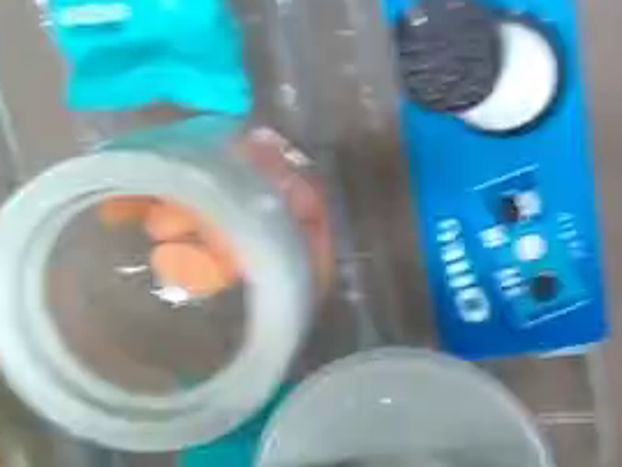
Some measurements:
Taking depth into account, the metal lid at (401, 428) and pixel (465, 301) are 152 mm apart.
Relative to the camera, pixel (572, 338) sits at a depth of 304 mm.
The distance from the blue cookie packet at (482, 79) to pixel (563, 403) is 182 mm.
In camera coordinates, the metal lid at (401, 428) has a depth of 160 mm.
Pixel (563, 403) appears at a camera distance of 401 mm.
